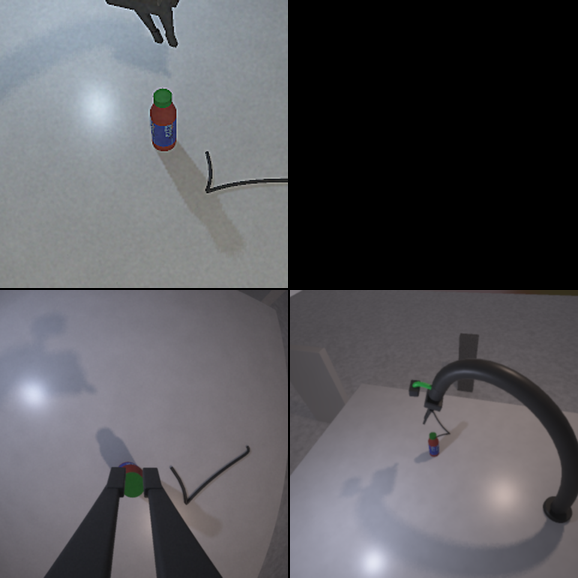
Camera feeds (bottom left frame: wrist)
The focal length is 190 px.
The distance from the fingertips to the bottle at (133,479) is 8.7 centimeters.
